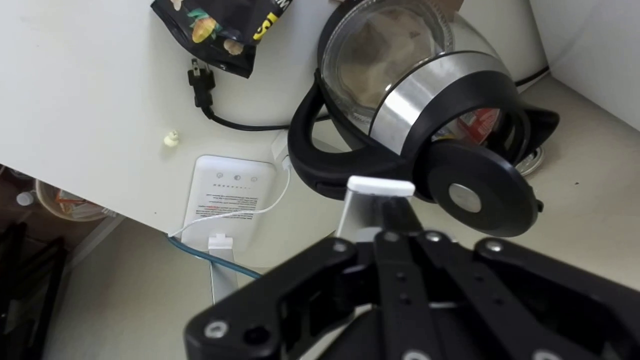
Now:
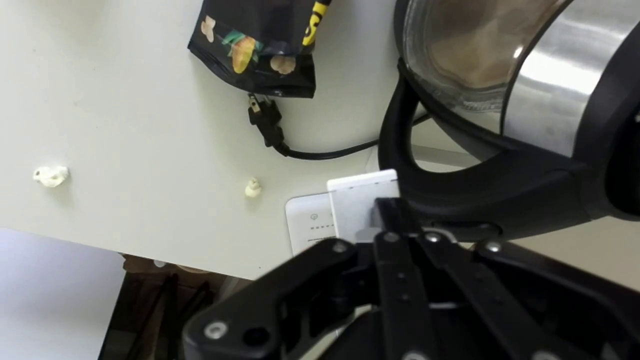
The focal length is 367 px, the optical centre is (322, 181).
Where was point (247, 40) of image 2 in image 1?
[209, 20]
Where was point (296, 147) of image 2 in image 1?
[220, 114]
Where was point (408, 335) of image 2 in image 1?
on the gripper
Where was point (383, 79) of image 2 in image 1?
[301, 79]
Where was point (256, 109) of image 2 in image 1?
[196, 73]
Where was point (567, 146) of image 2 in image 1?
[398, 148]
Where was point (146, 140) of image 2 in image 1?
[84, 71]
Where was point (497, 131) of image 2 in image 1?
[367, 133]
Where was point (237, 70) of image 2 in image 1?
[195, 39]
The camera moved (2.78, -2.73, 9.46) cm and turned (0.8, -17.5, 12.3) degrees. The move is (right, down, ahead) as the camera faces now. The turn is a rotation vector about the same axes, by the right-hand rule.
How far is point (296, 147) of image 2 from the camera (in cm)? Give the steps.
Same point in image 1: (220, 114)
Lens distortion: small
With the camera's turn undone = (220, 114) rotated by (-0.8, 17.5, -12.3) degrees = (323, 132)
Parallax in x = 323 - 296 = 27 px
Pixels from centre = 323 - 322 = 1 px
Depth = (focal length * move right - pixels from centre * move ahead) / parallax = (367 * 2.78 - 1 * 9.46) / 27 = (1020.26 - 9.46) / 27 = 1010.8 / 27 = 37.4 cm
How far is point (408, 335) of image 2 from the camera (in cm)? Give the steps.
Same point in image 1: it moves with the camera, so can't triangulate
Depth: about 7.5 cm
